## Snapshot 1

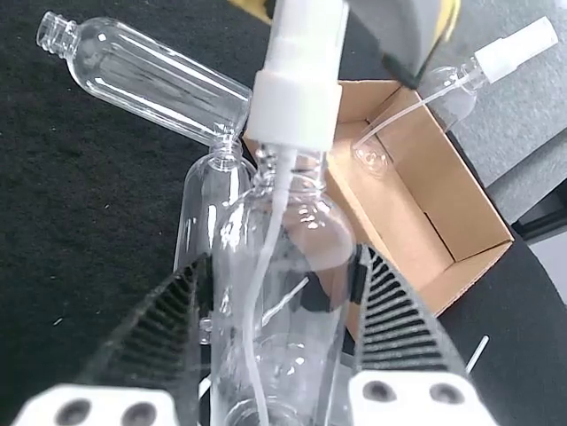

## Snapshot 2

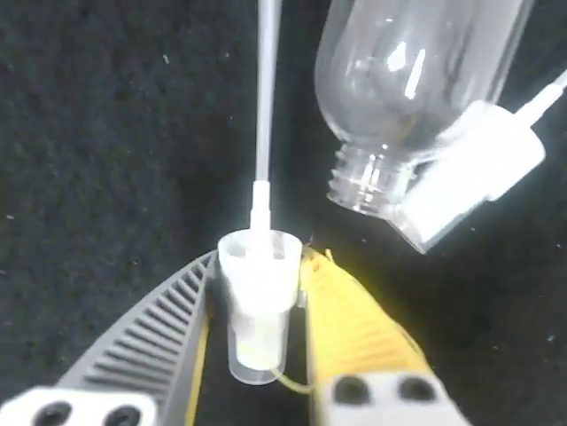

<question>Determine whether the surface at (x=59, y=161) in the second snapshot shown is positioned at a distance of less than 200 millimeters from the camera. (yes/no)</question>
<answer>yes</answer>
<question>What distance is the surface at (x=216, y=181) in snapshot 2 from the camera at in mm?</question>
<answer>about 124 millimeters</answer>
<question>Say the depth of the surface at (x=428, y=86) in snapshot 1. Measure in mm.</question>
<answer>about 290 millimeters</answer>
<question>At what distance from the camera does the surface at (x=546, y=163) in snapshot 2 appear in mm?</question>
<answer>about 132 millimeters</answer>
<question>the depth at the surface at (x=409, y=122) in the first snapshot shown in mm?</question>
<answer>about 307 millimeters</answer>
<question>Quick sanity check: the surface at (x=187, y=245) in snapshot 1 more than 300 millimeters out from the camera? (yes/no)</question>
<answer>no</answer>
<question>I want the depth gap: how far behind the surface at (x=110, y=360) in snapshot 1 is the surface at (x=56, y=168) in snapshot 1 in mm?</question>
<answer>about 115 millimeters</answer>
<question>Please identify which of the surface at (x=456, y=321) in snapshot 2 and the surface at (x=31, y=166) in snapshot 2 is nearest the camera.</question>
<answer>the surface at (x=31, y=166) in snapshot 2</answer>
